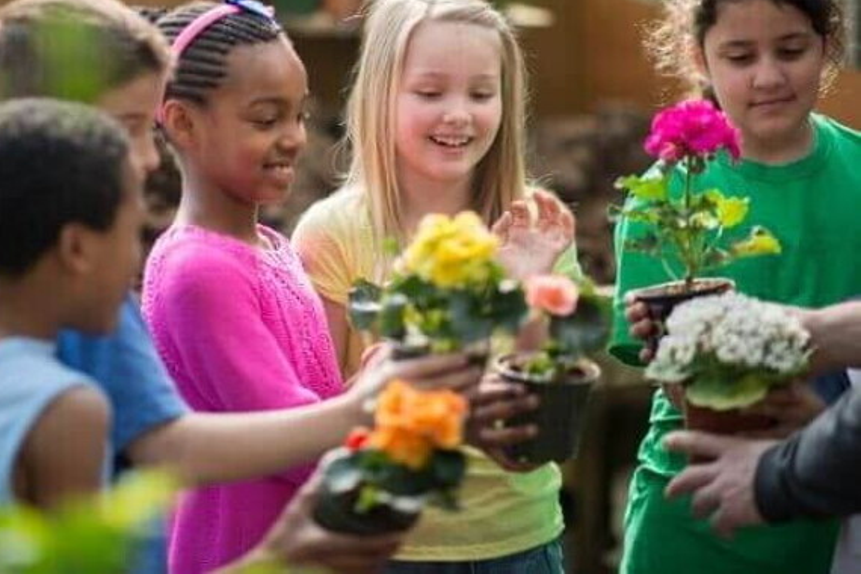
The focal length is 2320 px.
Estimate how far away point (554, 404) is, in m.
2.812
